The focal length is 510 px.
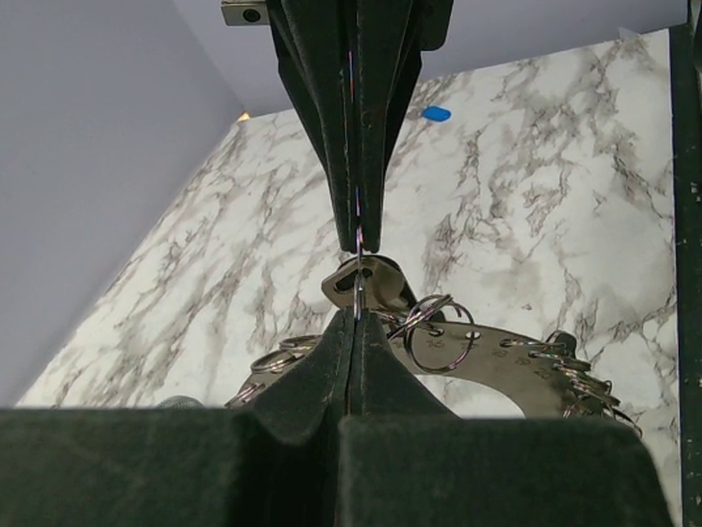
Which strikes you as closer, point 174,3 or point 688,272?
point 688,272

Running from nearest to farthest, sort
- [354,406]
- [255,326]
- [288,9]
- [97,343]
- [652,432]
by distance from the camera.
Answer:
1. [354,406]
2. [288,9]
3. [652,432]
4. [255,326]
5. [97,343]

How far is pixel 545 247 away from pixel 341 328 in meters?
0.363

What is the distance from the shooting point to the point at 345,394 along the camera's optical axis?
88mm

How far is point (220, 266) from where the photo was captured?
25.93 inches

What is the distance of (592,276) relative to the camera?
1.329 feet

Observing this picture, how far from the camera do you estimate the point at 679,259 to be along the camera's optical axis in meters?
0.385

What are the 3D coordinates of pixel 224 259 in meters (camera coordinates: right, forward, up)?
(-0.162, 0.666, 0.005)

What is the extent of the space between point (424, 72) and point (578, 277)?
50.1 cm

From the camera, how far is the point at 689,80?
1.673 ft

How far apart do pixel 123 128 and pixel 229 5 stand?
2.290ft

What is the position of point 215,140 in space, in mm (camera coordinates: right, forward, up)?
(-247, 947, 224)

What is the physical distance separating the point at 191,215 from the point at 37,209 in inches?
7.79

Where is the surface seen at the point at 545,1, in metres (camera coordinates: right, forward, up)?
(0.258, 0.659, 0.347)

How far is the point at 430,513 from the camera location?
3.0 centimetres

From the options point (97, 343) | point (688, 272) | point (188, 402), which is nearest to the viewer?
point (688, 272)

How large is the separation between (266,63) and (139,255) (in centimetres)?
39.9

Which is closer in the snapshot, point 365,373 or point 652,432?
point 365,373

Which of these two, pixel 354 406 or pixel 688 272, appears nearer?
pixel 354 406

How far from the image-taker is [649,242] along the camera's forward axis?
0.403 meters

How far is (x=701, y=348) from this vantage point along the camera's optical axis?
0.339 metres

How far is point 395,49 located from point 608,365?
1.009 feet

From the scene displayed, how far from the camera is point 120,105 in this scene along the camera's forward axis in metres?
0.787
